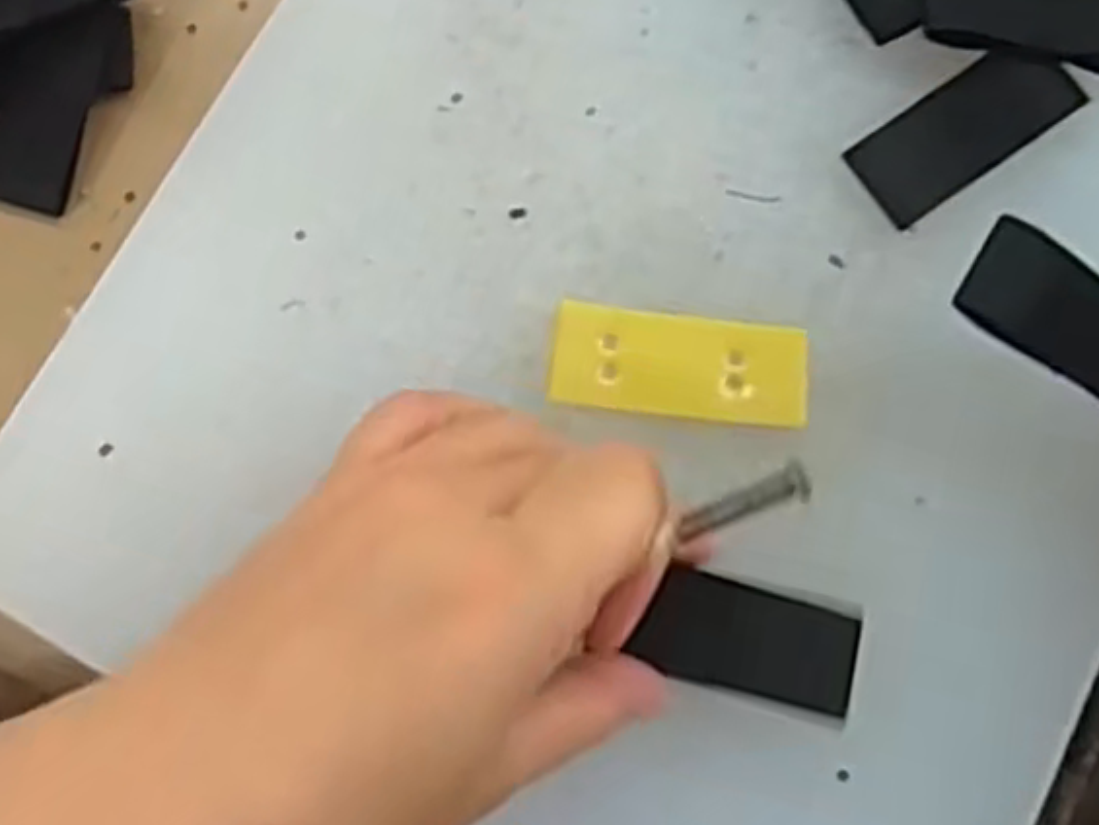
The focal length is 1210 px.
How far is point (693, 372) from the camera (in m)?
0.297
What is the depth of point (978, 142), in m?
0.308
